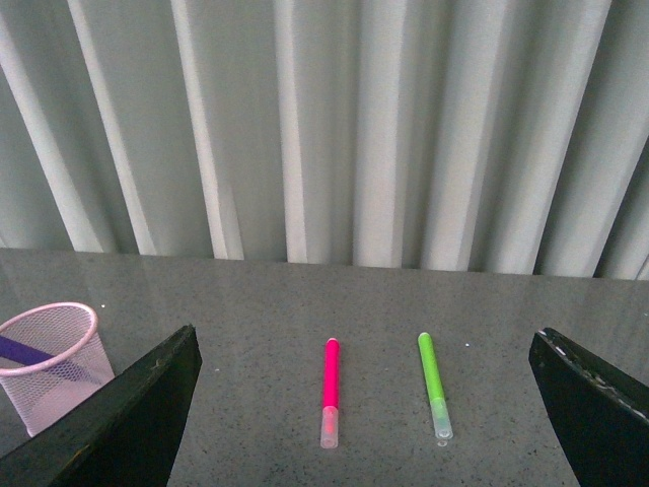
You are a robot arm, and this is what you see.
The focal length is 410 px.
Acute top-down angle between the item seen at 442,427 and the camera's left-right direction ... 88°
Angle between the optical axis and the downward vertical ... 62°
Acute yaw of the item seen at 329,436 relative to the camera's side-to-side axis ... 87°
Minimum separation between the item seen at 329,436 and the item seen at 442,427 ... 9.1 centimeters
